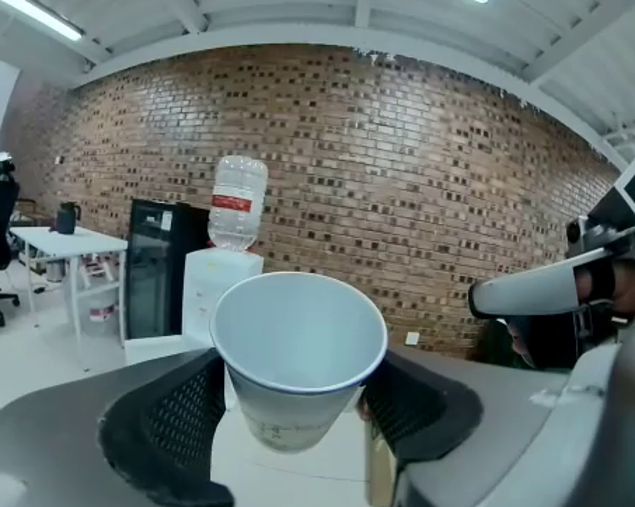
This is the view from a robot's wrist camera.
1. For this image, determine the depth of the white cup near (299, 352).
~10.3 cm
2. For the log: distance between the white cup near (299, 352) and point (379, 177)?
~135.4 cm
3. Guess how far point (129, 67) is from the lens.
~113.8 cm
